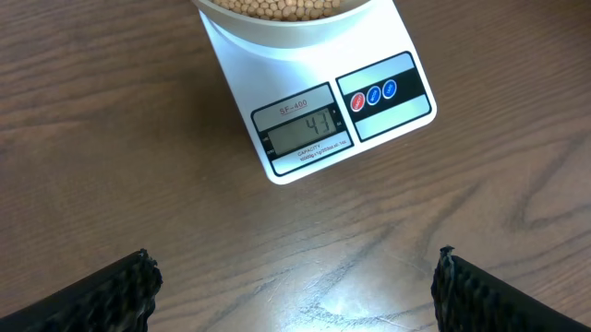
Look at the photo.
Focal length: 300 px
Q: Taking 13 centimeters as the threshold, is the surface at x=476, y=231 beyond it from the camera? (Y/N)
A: Y
